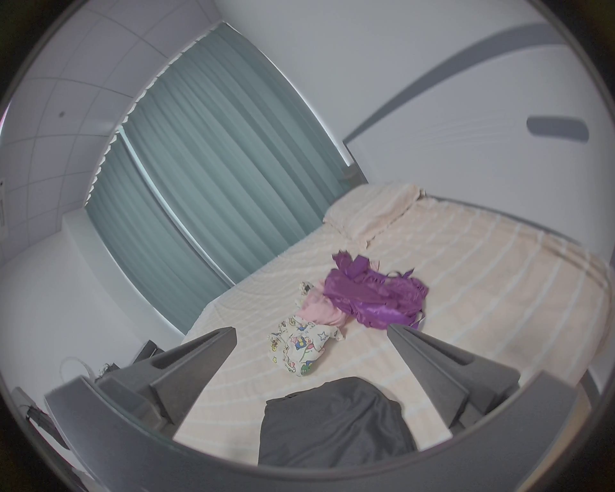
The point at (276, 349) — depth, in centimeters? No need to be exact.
Around 49 centimeters
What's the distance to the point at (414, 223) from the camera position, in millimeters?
Around 598 millimeters
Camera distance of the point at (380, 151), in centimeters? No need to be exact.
Around 78 centimeters
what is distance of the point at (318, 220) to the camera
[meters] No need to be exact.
Around 1.68 meters
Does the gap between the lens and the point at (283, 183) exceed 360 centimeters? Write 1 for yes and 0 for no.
0
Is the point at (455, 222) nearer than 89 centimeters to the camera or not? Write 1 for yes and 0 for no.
1
